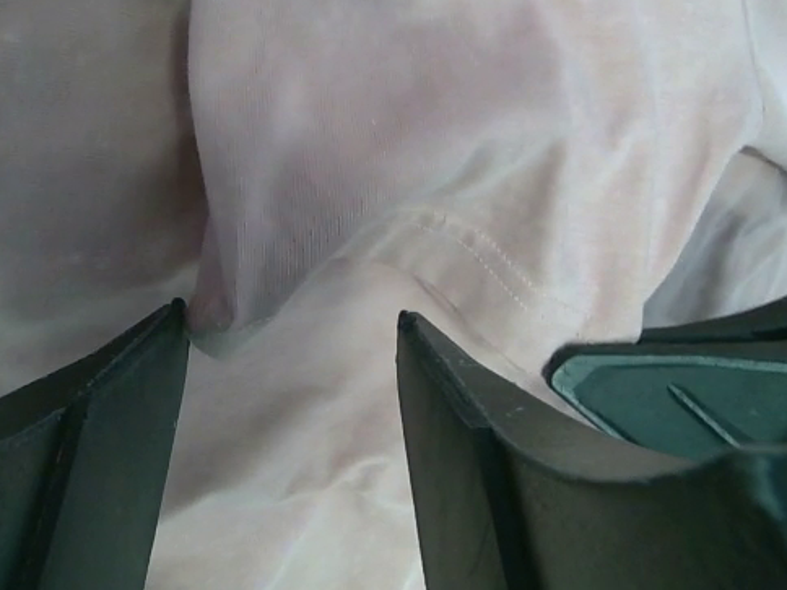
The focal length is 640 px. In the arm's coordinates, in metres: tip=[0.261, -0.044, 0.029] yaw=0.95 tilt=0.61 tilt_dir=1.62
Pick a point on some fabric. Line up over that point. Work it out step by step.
Fabric: at (504, 95)
Going straight down, the gripper lands at: (285, 314)
Error right in the image: about 0.064 m
Error up in the image: about 0.045 m
Image right, in the arm's axes = (cos(yaw), sin(yaw)) = (cos(0.95), sin(0.95)) = (0.582, 0.813)
Image up, in the arm's axes = (-sin(yaw), cos(yaw)) = (-0.813, 0.582)
Move = error right * image right + error up * image up = 0.064 * (0.582, 0.813) + 0.045 * (-0.813, 0.582) = (0.001, 0.078) m
New position = tip + move = (0.261, -0.044) + (0.001, 0.078) = (0.262, 0.034) m
Distance to move = sqrt(0.001^2 + 0.078^2) = 0.078 m
Already lined up (within 0.02 m)? 0.078 >= 0.02, so no
